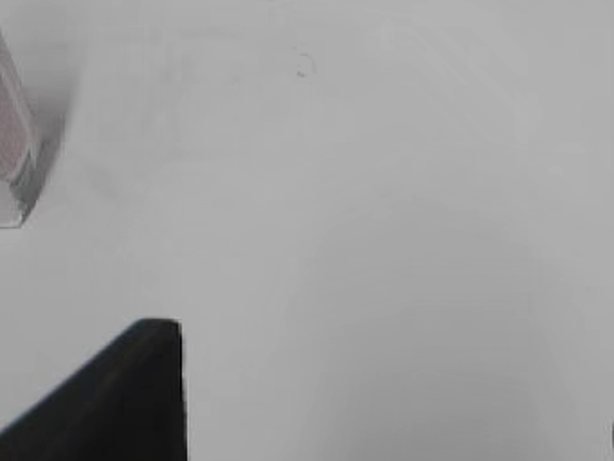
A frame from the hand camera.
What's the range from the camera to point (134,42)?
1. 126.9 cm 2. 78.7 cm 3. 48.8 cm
3. 48.8 cm
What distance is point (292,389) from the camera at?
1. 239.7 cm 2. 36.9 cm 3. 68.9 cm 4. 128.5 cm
2. 36.9 cm
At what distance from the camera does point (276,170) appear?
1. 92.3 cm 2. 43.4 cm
2. 43.4 cm
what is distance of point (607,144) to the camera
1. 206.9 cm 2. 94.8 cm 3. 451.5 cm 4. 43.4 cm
4. 43.4 cm
